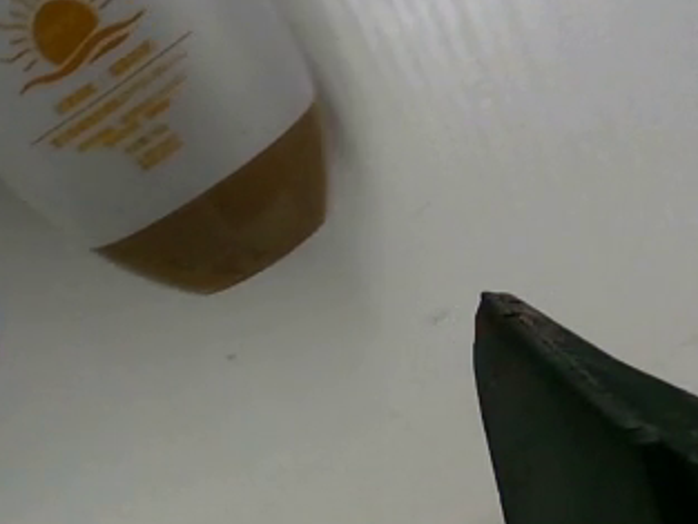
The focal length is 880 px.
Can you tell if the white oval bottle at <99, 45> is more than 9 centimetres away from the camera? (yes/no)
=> Yes.
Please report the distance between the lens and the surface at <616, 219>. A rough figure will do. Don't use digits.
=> Twenty-two centimetres.
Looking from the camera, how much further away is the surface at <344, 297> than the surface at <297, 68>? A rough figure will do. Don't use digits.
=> Five centimetres.
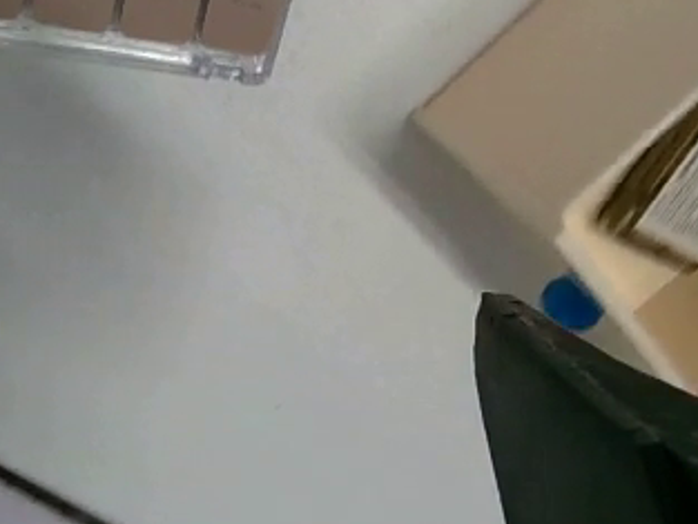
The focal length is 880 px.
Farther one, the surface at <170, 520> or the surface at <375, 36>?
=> The surface at <170, 520>.
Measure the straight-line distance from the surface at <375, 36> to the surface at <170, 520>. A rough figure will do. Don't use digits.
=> Nineteen centimetres.
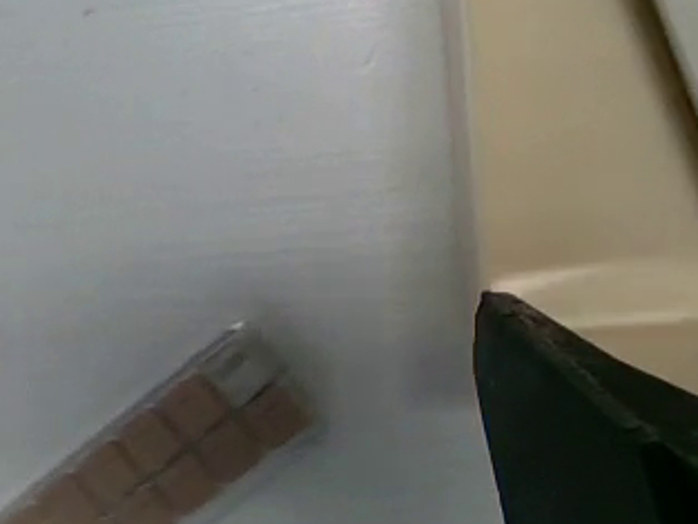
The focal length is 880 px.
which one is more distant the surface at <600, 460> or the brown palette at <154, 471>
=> The brown palette at <154, 471>.
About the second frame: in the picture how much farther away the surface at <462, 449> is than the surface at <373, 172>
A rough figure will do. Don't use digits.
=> Nine centimetres.
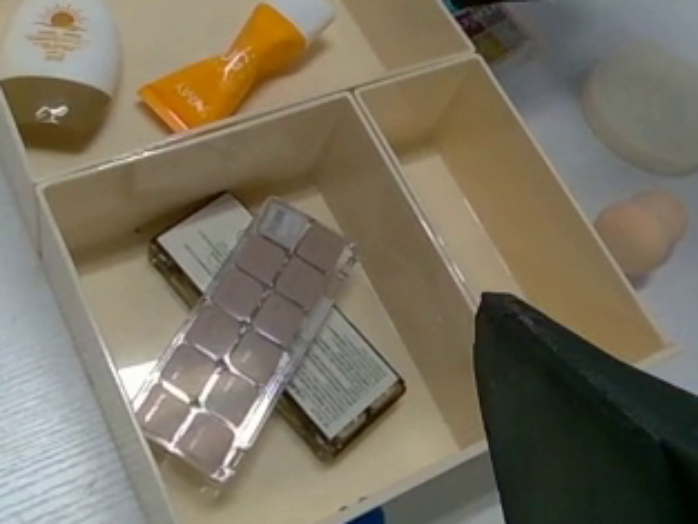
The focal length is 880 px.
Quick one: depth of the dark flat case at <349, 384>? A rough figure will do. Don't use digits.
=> Forty centimetres.
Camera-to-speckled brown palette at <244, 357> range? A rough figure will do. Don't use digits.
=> Thirty-seven centimetres.
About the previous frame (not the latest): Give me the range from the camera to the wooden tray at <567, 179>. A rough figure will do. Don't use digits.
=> Twenty-nine centimetres.
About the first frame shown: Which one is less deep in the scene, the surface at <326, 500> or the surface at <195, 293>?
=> The surface at <195, 293>.
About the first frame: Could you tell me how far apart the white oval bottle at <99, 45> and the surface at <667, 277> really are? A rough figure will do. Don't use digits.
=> Sixteen centimetres.
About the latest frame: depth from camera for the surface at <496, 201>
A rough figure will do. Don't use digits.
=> Forty-six centimetres.
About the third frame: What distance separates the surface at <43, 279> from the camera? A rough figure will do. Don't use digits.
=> Thirty-one centimetres.
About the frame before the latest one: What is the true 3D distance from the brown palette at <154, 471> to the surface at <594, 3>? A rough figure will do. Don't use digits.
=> Twenty-two centimetres.
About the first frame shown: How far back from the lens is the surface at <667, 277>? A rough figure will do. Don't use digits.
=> Twenty-three centimetres.
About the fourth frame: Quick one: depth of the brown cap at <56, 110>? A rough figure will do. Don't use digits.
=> Forty-one centimetres.
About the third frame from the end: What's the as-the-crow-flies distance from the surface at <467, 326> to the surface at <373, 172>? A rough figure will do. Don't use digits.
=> Eight centimetres.
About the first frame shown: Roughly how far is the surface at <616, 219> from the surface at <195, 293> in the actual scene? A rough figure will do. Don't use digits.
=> Ten centimetres.
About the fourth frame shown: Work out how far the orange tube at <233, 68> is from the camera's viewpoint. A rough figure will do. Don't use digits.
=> Forty-four centimetres.
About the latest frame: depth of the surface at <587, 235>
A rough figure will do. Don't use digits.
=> Forty-one centimetres.
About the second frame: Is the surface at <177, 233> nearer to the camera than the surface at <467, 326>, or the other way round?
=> The surface at <177, 233>.
